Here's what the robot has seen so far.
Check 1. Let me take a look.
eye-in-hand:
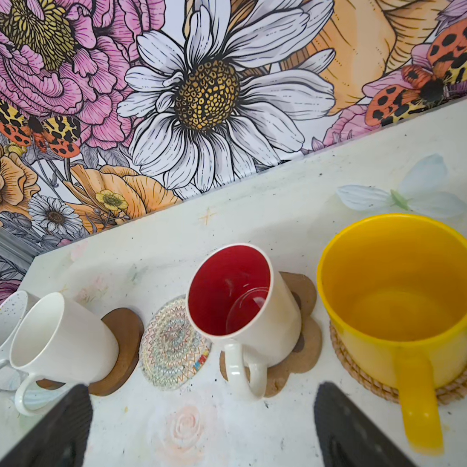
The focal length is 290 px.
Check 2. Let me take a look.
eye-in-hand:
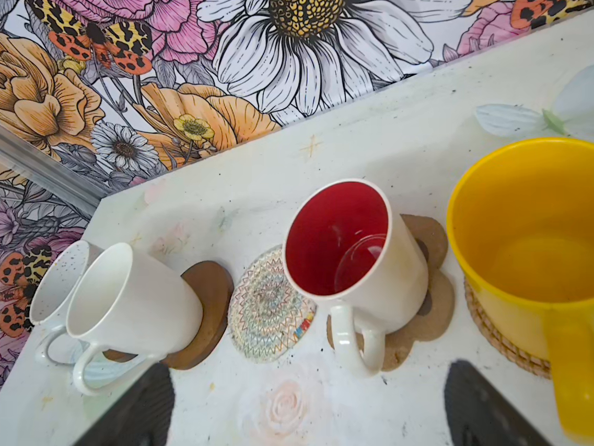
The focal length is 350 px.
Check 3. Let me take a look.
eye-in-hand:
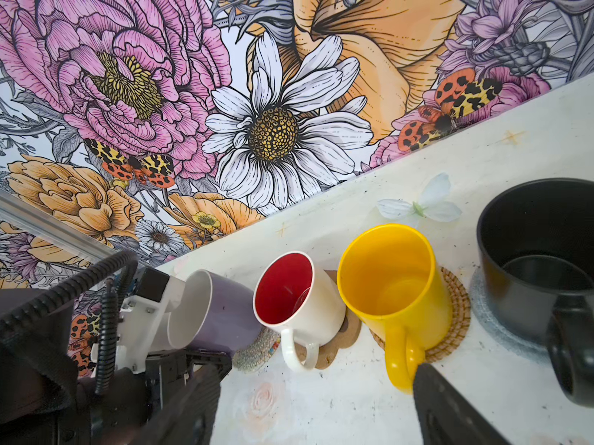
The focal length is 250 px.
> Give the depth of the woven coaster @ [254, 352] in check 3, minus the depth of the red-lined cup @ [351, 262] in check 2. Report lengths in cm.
5.6 cm
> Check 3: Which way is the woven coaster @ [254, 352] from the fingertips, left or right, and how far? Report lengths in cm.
left by 8.4 cm
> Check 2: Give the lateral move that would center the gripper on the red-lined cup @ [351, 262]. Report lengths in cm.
right by 3.9 cm
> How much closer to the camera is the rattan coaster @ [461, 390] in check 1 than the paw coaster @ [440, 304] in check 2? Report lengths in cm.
6.0 cm
